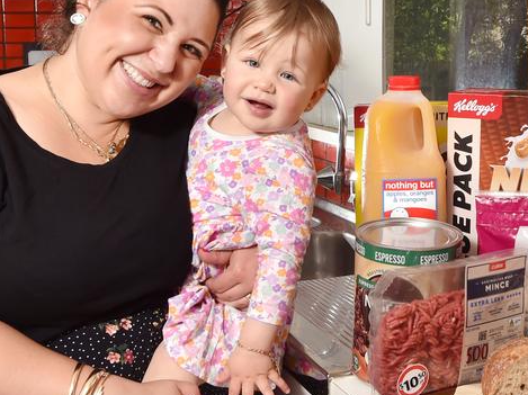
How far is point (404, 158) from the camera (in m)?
1.15
